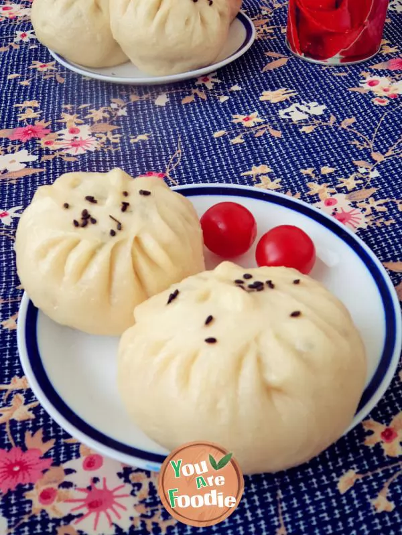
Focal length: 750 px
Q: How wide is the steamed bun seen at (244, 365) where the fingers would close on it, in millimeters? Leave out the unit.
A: 94
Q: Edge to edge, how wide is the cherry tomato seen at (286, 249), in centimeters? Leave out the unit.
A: 2.8
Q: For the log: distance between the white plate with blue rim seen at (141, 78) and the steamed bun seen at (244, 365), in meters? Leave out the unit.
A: 0.271
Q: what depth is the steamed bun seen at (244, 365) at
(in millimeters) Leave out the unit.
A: 283
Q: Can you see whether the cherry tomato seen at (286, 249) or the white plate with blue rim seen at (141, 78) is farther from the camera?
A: white plate with blue rim
